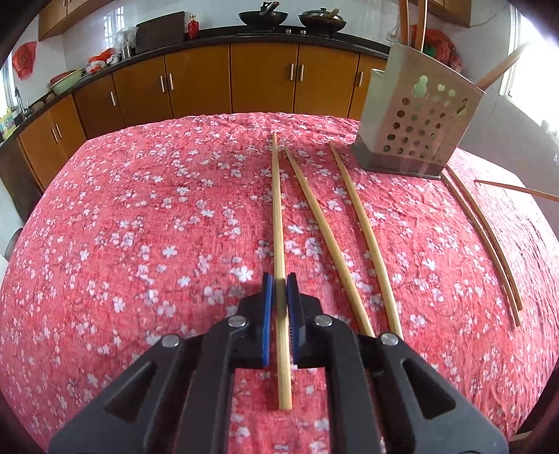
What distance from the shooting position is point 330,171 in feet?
0.69

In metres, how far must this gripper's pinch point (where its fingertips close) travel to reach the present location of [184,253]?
0.07

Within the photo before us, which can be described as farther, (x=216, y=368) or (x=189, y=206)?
(x=189, y=206)

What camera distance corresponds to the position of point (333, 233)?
0.16m

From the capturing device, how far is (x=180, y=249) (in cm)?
14.2

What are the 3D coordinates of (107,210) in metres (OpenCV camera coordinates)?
(-0.166, -0.017, 0.159)

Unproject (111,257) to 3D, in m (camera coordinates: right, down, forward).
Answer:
(-0.131, 0.023, 0.130)

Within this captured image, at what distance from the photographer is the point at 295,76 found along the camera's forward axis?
1.02 meters

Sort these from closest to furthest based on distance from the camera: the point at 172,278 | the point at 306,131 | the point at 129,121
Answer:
the point at 172,278, the point at 306,131, the point at 129,121

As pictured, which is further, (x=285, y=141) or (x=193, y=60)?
(x=193, y=60)

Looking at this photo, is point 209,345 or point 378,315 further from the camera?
point 378,315

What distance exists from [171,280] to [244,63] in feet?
4.10

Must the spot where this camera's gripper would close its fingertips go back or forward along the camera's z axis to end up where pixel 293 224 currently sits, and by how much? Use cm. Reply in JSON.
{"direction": "forward", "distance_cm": 3.2}

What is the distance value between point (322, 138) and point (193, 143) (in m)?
0.16

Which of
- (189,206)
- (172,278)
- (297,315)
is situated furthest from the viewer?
(189,206)

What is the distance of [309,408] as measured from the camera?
0.08 m

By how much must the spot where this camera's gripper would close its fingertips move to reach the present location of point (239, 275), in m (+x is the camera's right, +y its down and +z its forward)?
(-0.025, -0.005, 0.002)

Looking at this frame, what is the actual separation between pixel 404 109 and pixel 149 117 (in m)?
1.44

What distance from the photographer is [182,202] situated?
0.559 feet

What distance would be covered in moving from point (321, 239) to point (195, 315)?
0.10m

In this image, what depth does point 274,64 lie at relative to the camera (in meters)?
0.95

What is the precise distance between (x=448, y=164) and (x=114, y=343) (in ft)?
1.52

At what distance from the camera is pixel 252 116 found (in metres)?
0.28

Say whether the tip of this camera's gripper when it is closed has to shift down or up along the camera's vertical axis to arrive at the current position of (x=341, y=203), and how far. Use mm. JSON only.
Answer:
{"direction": "up", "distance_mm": 56}

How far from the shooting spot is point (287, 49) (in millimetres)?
883

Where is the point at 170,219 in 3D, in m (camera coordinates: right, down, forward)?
(-0.087, -0.007, 0.158)

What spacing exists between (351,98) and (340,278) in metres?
1.41
